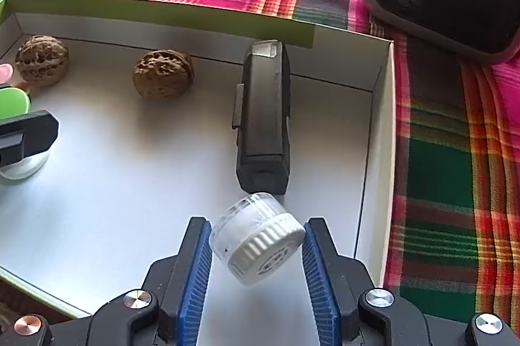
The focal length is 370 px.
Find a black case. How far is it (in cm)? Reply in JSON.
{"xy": [263, 118], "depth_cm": 14.1}
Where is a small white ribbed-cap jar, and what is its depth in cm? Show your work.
Location: (256, 238)
Edges: (225, 267), (284, 208)
Span in pixels = √((284 − 225)² + (267 − 208)²) = 83 px
True span ≈ 2.5 cm
Depth = focal length × true span ÷ span in pixels = 370 × 2.5 ÷ 83 = 11.1 cm
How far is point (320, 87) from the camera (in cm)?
18.8
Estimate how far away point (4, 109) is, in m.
0.14
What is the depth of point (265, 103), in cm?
14.6
